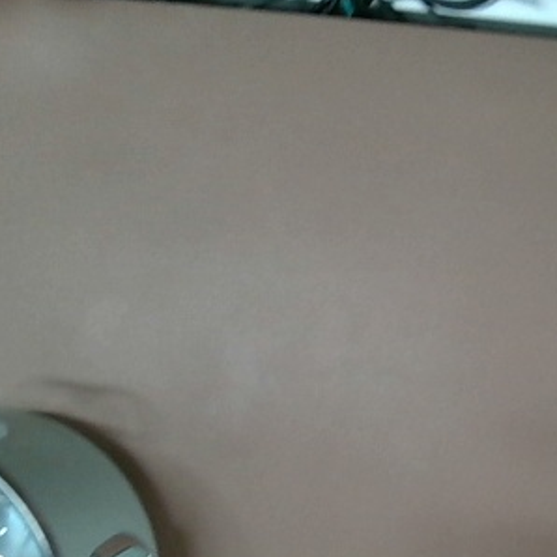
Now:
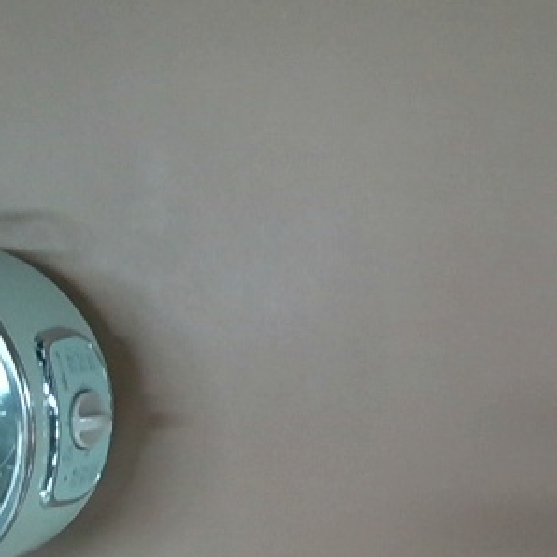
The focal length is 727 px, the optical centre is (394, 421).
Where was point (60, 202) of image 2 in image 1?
[139, 381]
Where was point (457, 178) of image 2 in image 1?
[552, 418]
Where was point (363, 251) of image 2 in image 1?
[442, 478]
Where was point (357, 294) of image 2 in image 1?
[430, 522]
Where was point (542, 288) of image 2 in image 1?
out of view
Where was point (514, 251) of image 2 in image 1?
out of view
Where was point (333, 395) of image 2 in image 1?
out of view
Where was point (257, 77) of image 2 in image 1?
[357, 286]
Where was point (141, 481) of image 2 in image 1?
out of view
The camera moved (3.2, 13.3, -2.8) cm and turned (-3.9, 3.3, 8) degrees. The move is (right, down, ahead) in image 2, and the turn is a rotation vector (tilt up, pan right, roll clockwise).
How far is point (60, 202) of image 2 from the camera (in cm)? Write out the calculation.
In image 1: (139, 381)
Lens distortion: small
Without the rotation = (139, 381) rotated by (3.9, -3.3, -8) degrees = (83, 370)
Shift in y = 370 - 202 = 168 px
Pixels from centre = 370 - 421 = -51 px
Depth = (focal length · move down - pixels from centre · move ahead) / shift = (727 · 13.3 - (-51) · (-2.8)) / 168 = (9669.1 - 142.8) / 168 = 9526.3 / 168 = 56.7 cm
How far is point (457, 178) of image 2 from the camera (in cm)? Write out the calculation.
In image 1: (552, 418)
Lens distortion: small
Without the rotation = (552, 418) rotated by (3.9, -3.3, -8) degrees = (504, 350)
Shift in y = 350 - 178 = 172 px
Pixels from centre = 350 - 421 = -71 px
Depth = (focal length · move down - pixels from centre · move ahead) / shift = (727 · 13.3 - (-71) · (-2.8)) / 172 = (9669.1 - 198.8) / 172 = 9470.3 / 172 = 55.1 cm
